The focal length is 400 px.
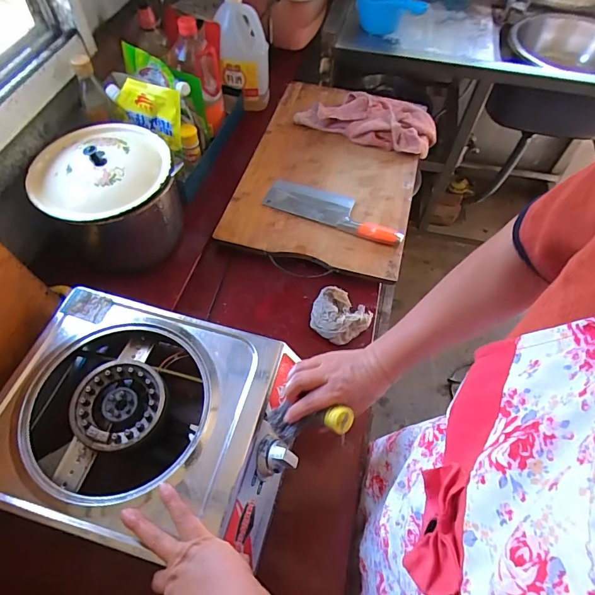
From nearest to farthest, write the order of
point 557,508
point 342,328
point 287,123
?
1. point 557,508
2. point 342,328
3. point 287,123

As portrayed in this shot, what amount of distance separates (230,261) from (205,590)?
51.8 cm

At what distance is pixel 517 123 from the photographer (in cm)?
108.8

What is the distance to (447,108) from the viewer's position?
1425 mm

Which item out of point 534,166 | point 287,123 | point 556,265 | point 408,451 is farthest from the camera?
point 534,166

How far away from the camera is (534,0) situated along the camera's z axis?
43.18 inches

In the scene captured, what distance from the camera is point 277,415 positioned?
0.504 meters

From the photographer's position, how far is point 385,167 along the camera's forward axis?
2.884 ft

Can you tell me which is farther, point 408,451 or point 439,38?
point 439,38

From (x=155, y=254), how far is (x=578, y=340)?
2.133 feet

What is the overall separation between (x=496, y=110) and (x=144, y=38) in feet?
2.891

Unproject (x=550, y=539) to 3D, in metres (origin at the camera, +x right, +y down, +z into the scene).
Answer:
(0.095, 0.091, 0.150)

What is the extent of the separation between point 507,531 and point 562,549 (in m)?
0.054

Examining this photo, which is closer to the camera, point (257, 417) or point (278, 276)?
point (257, 417)

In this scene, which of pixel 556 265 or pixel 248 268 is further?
pixel 248 268

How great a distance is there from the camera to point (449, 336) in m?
0.445

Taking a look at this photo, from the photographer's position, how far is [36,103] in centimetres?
62.6

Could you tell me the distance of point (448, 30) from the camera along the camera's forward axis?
1.096m

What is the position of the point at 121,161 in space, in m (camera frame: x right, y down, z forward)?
(-0.281, -0.218, 0.634)

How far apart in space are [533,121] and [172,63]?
36.78 inches

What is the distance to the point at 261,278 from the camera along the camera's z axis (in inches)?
29.60

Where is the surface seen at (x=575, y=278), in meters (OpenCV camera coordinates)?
(0.167, -0.011, 0.239)

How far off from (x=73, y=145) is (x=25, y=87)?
0.314 ft
